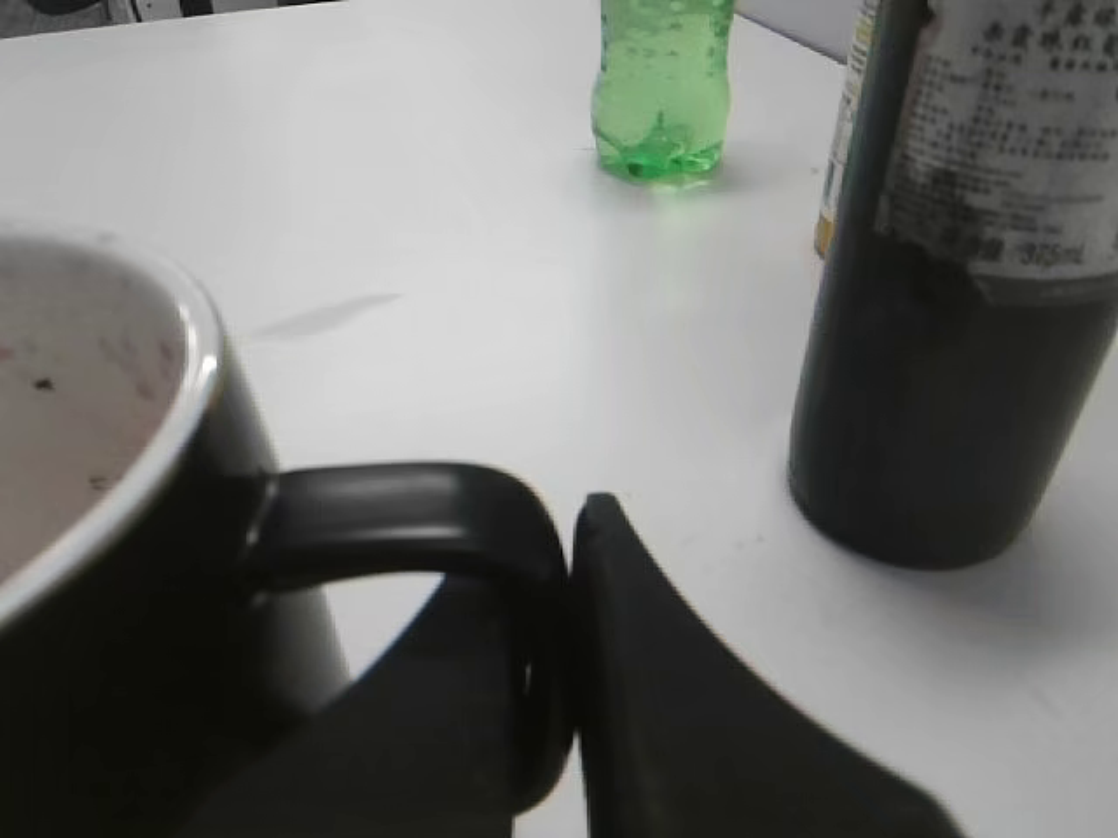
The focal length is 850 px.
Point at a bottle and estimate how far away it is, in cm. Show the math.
Pixel: (661, 91)
Opposite edges: (597, 87), (729, 92)
Apparent size = √((729 − 597)² + (92 − 87)²) = 132 px
Physical size ≈ 6.0 cm
Depth = focal length × physical size / apparent size = 850 × 6.0 / 132 = 38.6 cm
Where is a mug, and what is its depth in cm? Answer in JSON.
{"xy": [168, 645], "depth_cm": 7.7}
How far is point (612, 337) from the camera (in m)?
0.295
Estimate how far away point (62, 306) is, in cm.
10.8
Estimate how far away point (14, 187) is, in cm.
43.2
